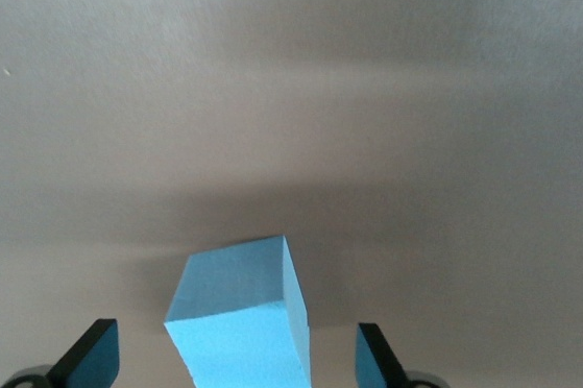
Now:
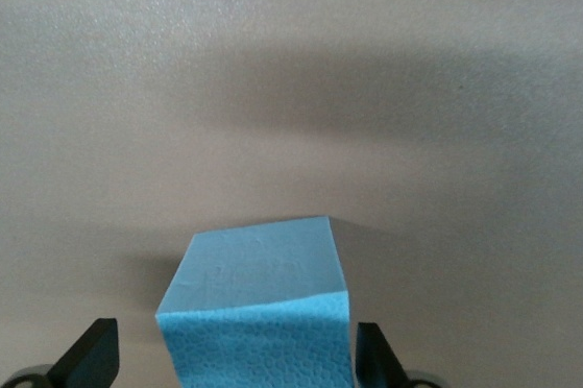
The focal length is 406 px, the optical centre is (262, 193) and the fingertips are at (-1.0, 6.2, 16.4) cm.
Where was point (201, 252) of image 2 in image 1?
[194, 272]
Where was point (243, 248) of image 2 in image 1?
[222, 267]
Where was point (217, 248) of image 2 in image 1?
[205, 268]
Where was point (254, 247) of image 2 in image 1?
[230, 266]
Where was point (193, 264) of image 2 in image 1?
[188, 282]
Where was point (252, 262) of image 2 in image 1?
[228, 278]
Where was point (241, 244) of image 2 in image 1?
[221, 264]
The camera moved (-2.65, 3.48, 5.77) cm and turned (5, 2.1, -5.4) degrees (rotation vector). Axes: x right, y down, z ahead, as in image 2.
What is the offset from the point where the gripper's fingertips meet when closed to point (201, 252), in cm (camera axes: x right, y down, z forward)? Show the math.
In image 1: (194, 272)
Lens distortion: small
Without the rotation = (194, 272) rotated by (-5, -2.1, 5.4) degrees = (168, 302)
Parallax in y = 302 − 252 = 50 px
Pixels from centre = 302 − 193 = 109 px
Depth = (focal length × move down − pixels from centre × move ahead) / parallax = (406 × 3.48 − 109 × 5.77) / 50 = (1412.88 − 628.93) / 50 = 783.95 / 50 = 15.7 cm
Right of the camera = (x − centre x) × depth / focal length = (201 − 262) × 15.7 / 406 = -2.4 cm
Down from the camera = (y − centre y) × depth / focal length = (252 − 193) × 15.7 / 406 = 2.3 cm
From the fingertips = (right, down, depth) − fingertips = (-2.4, 2.3, 15.7) − (-1.0, 6.2, 16.4) = (-1.4, -3.9, -0.7) cm
Would closing now pinch that exact spot? no
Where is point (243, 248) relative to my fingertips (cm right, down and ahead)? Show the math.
In image 1: (222, 267)
Lens distortion: small
Without the rotation = (222, 267) rotated by (-5, -2.1, 5.4) degrees = (197, 300)
Parallax in y = 300 − 248 = 52 px
Pixels from centre = 300 − 193 = 107 px
Depth = (focal length × move down − pixels from centre × move ahead) / parallax = (406 × 3.48 − 107 × 5.77) / 52 = (1412.88 − 617.39) / 52 = 795.49 / 52 = 15.3 cm
Right of the camera = (x − centre x) × depth / focal length = (243 − 262) × 15.3 / 406 = -0.7 cm
Down from the camera = (y − centre y) × depth / focal length = (248 − 193) × 15.3 / 406 = 2.1 cm
From the fingertips = (right, down, depth) − fingertips = (-0.7, 2.1, 15.3) − (-1.0, 6.2, 16.4) = (0.3, -4.1, -1.1) cm
Would closing now pinch that exact spot? no
